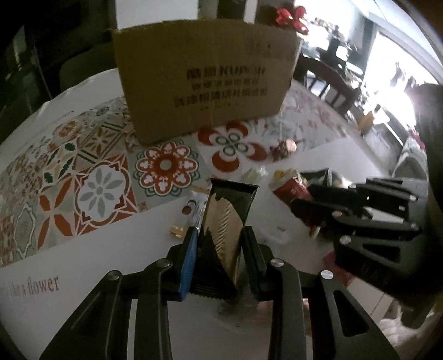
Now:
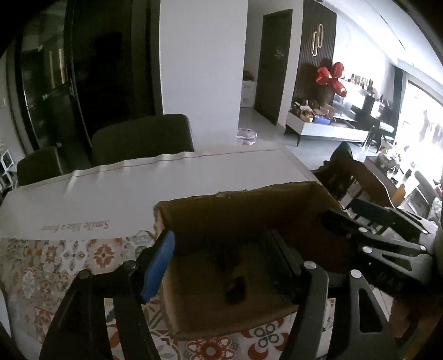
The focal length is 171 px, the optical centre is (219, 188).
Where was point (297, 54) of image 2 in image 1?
[256, 0]
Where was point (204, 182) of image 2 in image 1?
hidden
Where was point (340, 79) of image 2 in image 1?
[302, 19]
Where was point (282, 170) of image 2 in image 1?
hidden
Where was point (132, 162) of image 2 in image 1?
[96, 76]
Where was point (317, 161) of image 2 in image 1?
hidden
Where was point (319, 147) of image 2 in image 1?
hidden
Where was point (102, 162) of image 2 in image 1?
[69, 86]
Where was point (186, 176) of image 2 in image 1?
hidden
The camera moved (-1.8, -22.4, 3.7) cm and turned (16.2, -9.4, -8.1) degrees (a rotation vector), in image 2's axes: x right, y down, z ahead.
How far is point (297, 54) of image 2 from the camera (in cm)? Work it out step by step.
Match in image 1: (256, 0)
Lens distortion: too large to triangulate
Depth ≈ 158.7 cm
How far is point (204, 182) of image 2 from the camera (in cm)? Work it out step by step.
Match in image 1: hidden, so can't triangulate
Depth ≈ 44.3 cm
